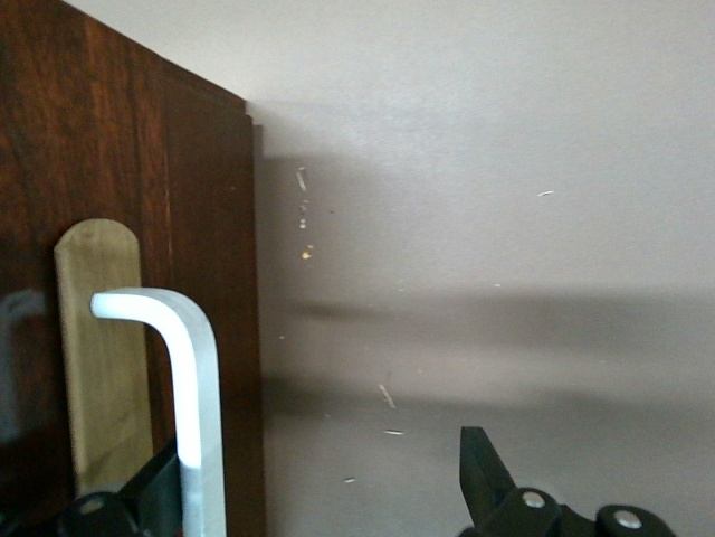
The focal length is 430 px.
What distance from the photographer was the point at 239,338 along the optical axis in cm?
24.8

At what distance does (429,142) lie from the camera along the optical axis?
238mm

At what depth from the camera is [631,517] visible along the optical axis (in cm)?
9.3

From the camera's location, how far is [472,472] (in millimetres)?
132

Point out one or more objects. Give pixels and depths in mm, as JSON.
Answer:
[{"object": "white handle", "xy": [192, 392], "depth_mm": 123}]

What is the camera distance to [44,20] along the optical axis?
123 mm

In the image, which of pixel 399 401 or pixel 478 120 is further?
pixel 399 401

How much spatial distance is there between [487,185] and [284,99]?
0.421 ft

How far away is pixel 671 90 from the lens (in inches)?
8.13

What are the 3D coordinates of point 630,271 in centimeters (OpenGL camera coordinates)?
(13.9, 0.1, -22.2)

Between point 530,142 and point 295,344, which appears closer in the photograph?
point 530,142

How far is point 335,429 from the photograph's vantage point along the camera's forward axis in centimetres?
27.8

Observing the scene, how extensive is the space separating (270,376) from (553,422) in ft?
0.570

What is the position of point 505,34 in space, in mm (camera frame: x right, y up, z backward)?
(74, 123, -221)

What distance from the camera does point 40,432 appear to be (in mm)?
121

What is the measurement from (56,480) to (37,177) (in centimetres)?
8.7

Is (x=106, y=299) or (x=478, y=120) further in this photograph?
(x=478, y=120)

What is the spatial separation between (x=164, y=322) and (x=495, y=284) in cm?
17.5
